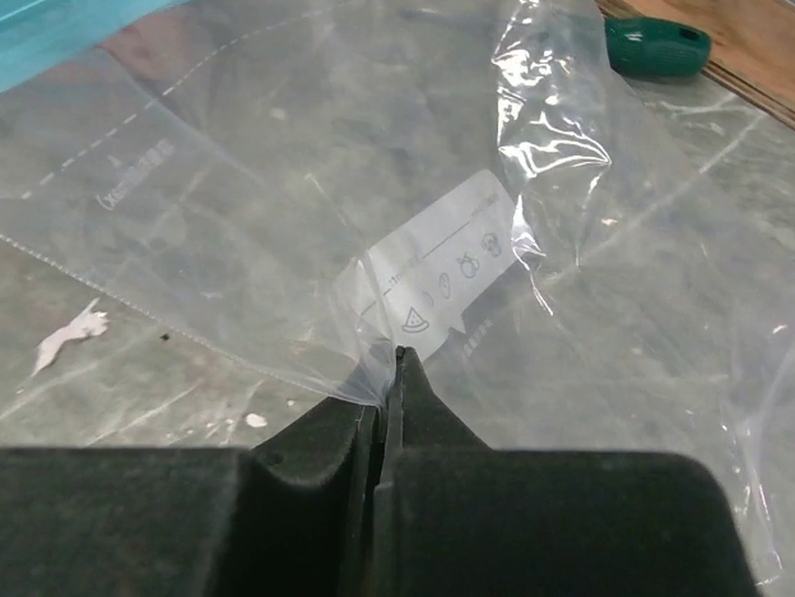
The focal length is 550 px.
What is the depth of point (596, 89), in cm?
29.2
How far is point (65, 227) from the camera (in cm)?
23.5
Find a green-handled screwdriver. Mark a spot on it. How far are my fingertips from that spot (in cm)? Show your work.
Where the fingertips would meet: pixel (392, 358), depth ≈ 14.9 cm
Green-handled screwdriver: pixel (656, 46), depth ≈ 27.8 cm
Ahead = object depth − fingertip depth = 27.8 − 14.9 = 12.9 cm
Right of the fingertips ≈ 12.9 cm
Down from the fingertips ≈ -14.1 cm
Straight-line distance = √(ahead² + right² + down²) = √(12.9² + 12.9² + (-14.1)²) = 23.1 cm
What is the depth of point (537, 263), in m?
0.26
